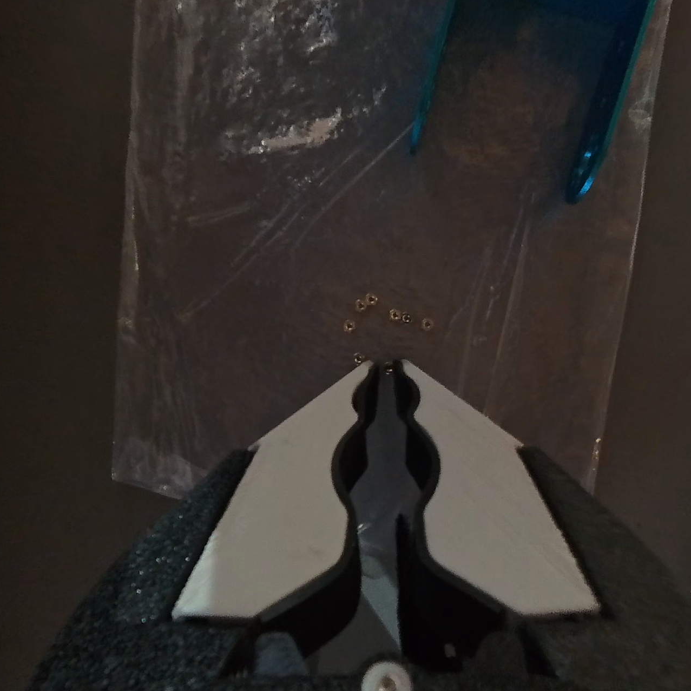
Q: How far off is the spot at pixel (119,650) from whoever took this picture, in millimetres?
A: Close to 57 mm.
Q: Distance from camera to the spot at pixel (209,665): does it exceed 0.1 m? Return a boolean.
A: false
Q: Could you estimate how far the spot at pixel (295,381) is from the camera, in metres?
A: Estimated at 0.158 m.
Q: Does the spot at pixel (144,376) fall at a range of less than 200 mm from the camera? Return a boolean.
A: true
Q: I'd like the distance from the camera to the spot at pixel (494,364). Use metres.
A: The camera is 0.151 m from the spot at pixel (494,364).
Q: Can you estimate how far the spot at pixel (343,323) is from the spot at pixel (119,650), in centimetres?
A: About 11.6 cm.
